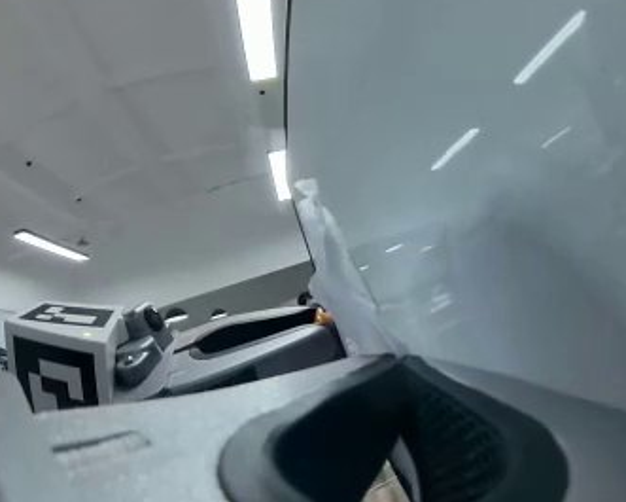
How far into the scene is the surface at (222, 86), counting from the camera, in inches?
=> ~115.4in.
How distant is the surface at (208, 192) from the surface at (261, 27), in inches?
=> ~134.7in.
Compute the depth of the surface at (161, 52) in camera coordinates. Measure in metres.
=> ~2.386m.
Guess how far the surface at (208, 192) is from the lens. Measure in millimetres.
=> ~4621mm.
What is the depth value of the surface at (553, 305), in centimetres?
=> ~10.5cm.
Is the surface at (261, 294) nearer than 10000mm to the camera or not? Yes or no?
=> Yes.
